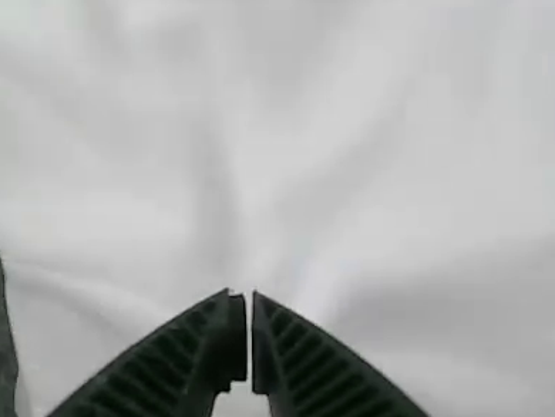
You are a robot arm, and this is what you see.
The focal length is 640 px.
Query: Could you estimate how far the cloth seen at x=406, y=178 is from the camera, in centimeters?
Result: 16.5
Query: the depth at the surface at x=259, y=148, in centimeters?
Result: 16.8
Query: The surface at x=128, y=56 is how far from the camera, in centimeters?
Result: 17.2
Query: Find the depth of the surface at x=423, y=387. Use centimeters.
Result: 16.1
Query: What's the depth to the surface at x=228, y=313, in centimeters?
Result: 12.2
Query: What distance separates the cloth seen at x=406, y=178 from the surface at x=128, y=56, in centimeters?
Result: 7.9
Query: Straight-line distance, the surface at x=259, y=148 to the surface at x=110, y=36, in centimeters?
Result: 4.9
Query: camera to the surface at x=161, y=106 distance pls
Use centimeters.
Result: 17.1
